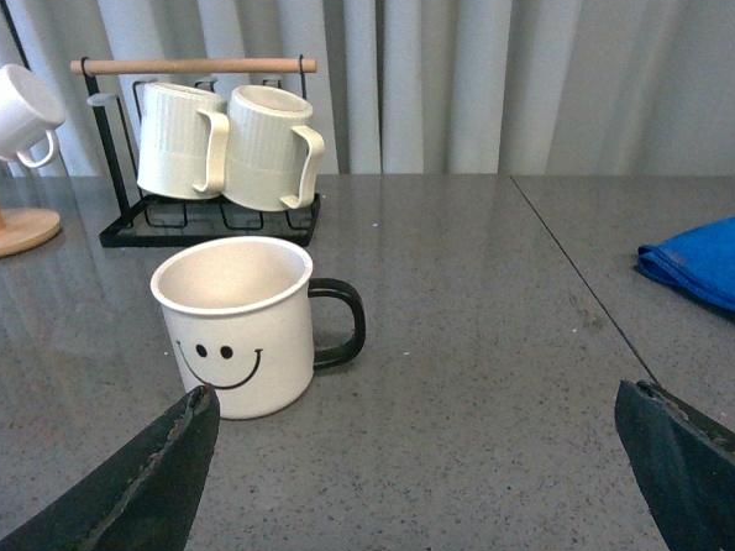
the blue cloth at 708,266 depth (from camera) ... 43.0 cm
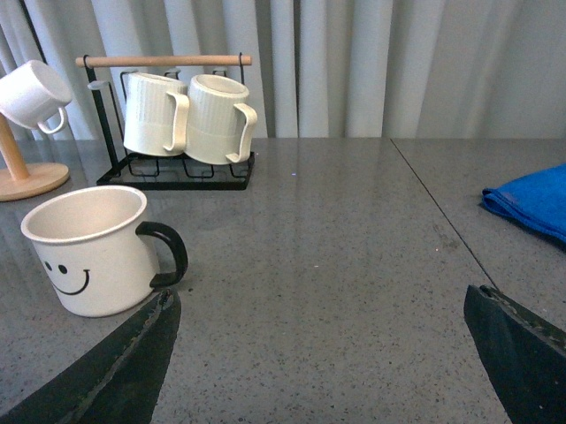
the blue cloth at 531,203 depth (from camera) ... 42.6 cm
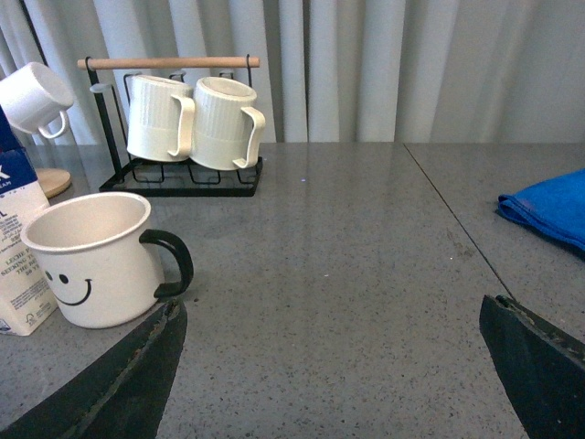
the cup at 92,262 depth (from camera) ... 26.4 cm
